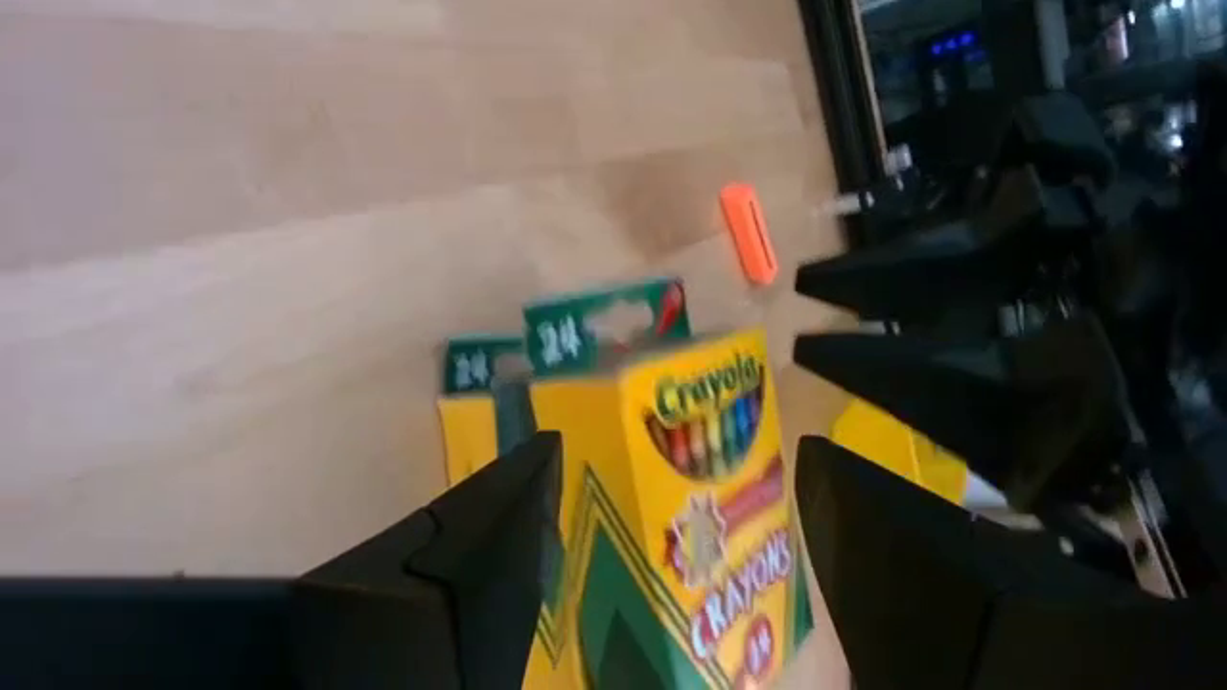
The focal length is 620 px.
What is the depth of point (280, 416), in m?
0.15
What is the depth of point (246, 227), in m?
0.15
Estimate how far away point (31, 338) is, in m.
0.12
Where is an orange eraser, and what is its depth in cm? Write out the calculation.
Location: (739, 200)
Endpoints: (734, 182), (763, 284)
Size in pixels = √((763 - 734)² + (284 - 182)²) = 106 px
True size ≈ 6.0 cm
Distance = focal length · true size / size in pixels = 620 · 6.0 / 106 = 35.1 cm
